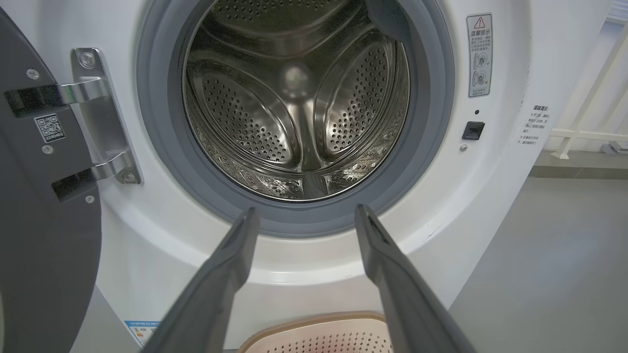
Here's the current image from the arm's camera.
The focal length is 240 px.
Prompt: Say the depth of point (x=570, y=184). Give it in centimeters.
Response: 112.3 centimeters

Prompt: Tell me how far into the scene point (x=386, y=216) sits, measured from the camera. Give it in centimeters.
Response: 32.5 centimeters

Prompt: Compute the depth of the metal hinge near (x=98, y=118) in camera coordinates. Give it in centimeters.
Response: 20.9 centimeters

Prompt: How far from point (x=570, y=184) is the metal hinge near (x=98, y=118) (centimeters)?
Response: 173.6 centimeters

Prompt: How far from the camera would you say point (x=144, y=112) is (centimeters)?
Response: 22.1 centimeters

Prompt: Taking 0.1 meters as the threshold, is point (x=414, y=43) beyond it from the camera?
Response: yes

